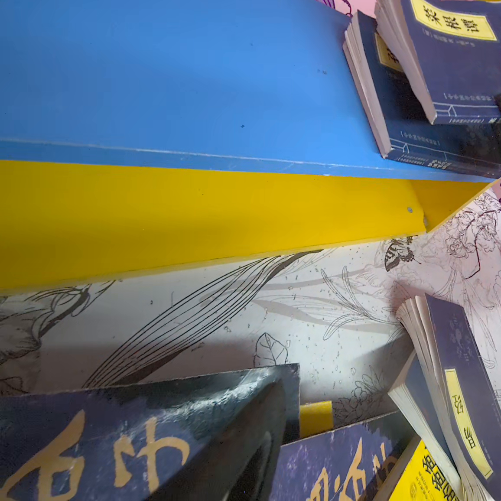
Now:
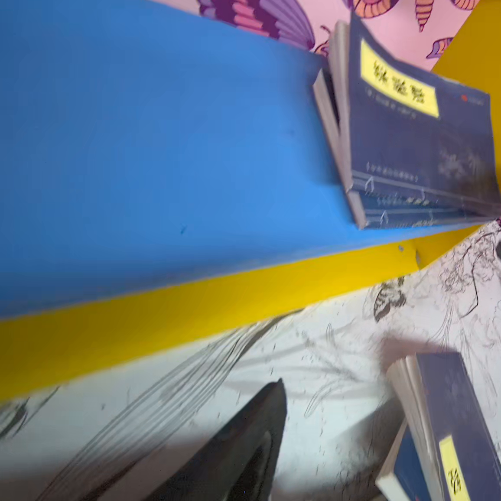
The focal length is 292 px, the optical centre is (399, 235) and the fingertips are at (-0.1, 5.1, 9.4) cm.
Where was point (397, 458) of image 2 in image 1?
[408, 373]
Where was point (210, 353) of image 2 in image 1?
[241, 274]
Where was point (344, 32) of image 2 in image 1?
out of view
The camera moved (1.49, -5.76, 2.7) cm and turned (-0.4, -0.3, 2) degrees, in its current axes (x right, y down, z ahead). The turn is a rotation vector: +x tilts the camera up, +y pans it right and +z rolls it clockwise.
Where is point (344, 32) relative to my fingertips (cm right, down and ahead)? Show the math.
Match in image 1: out of view, so can't triangulate
Depth by eye ≈ 21.6 cm
Right of the camera ≈ -4.1 cm
Down from the camera ≈ -14.1 cm
Offset = (right, down, depth) - fingertips = (-4.1, -14.1, 21.6) - (-0.1, 5.1, 9.4) = (-4.0, -19.2, 12.2) cm
Would closing now pinch that exact spot? no
